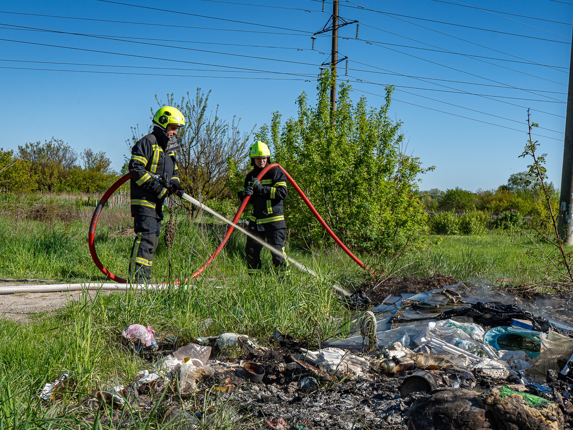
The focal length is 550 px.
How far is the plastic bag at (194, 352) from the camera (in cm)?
437.1
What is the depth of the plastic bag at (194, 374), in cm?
381.6
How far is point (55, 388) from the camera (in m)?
3.150
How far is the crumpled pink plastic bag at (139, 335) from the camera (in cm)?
441.4
